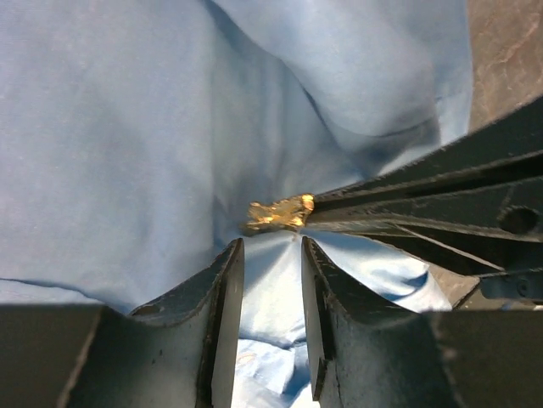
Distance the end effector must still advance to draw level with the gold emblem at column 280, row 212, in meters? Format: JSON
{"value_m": 0.009}
